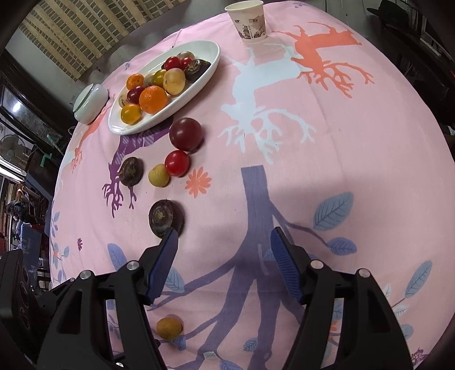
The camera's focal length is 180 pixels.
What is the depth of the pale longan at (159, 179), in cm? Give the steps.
True size ≈ 2.7 cm
Edges: (153, 167), (164, 187)
Apparent size = √((164 - 153)² + (187 - 167)²) = 23 px
Distance from the camera = focal length × true size / apparent size = 180 × 2.7 / 23 = 21.1 cm
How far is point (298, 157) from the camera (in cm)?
16.1
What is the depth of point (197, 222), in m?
0.179
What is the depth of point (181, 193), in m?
0.197
